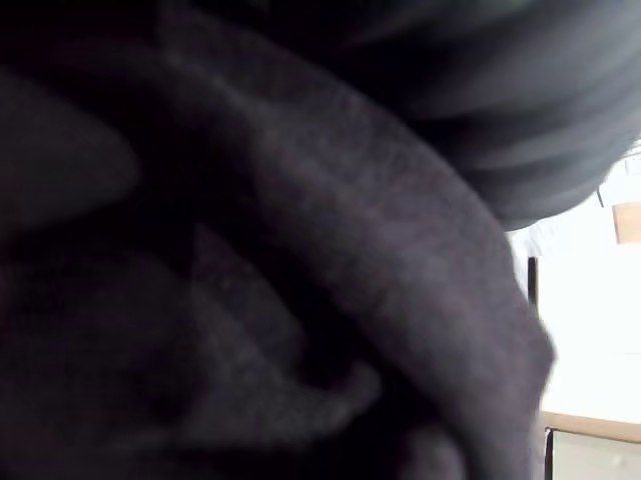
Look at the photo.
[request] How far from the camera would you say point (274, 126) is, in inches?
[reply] around 2.0 inches
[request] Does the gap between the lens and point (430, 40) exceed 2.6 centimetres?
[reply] yes
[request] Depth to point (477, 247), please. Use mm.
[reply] around 60 millimetres
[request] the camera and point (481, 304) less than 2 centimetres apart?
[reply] no
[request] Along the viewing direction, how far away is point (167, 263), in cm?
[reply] around 5.3 centimetres
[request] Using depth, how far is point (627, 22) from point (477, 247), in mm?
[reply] around 42 millimetres
